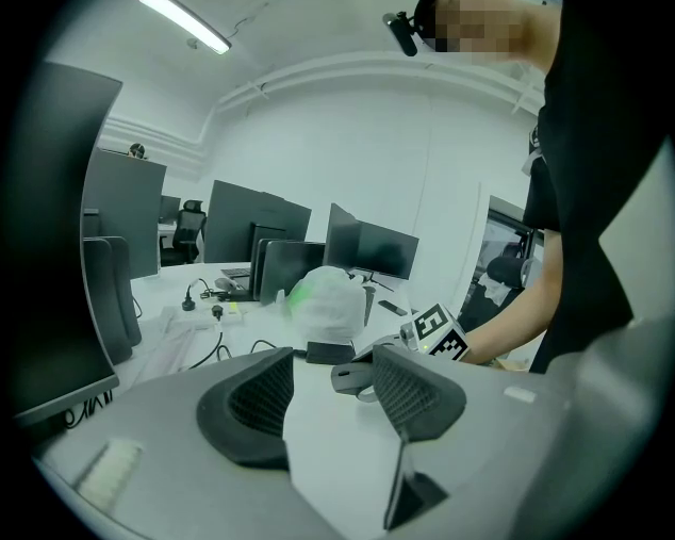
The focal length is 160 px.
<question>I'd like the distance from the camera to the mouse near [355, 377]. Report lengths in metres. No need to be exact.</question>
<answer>That's 0.24 metres.</answer>
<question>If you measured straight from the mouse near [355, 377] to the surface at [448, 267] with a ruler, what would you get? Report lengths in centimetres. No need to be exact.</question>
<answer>About 134 centimetres, straight-line.</answer>
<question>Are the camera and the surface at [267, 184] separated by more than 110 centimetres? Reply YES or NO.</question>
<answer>YES</answer>
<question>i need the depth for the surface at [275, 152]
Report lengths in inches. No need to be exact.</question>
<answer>I'd say 67 inches.</answer>
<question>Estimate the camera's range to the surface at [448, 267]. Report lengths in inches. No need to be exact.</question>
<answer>I'd estimate 47 inches.</answer>
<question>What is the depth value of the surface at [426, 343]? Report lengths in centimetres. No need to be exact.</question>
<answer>That's 20 centimetres.</answer>
